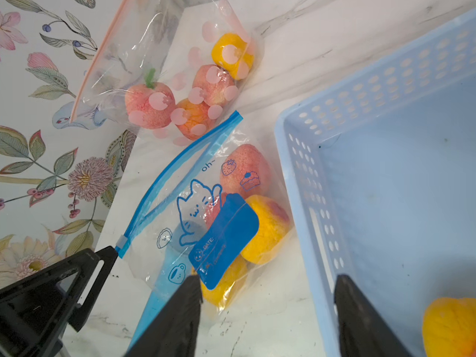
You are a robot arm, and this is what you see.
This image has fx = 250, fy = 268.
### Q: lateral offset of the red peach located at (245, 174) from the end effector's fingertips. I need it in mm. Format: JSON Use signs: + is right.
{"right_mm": -26}

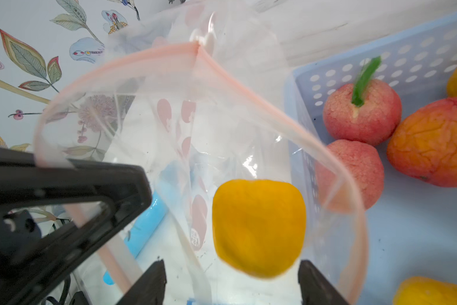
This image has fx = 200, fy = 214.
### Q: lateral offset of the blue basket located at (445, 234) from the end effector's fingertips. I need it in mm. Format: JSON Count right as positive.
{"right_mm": 189}

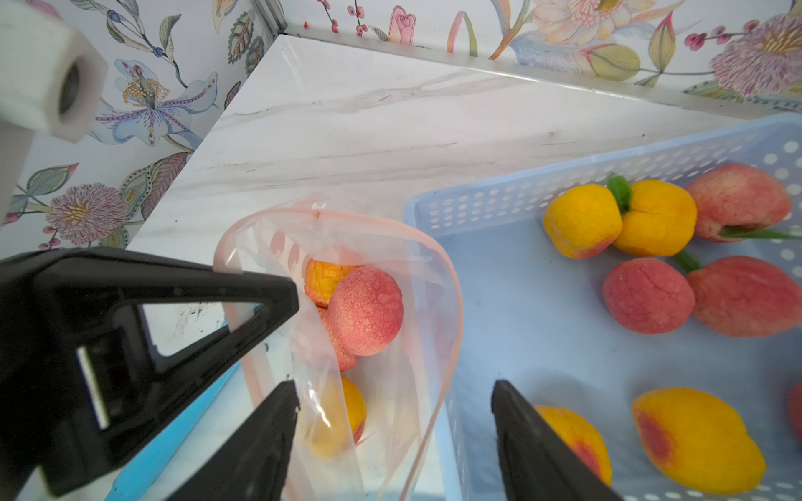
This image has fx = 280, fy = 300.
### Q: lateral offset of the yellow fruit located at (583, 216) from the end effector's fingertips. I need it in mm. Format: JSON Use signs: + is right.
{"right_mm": 167}

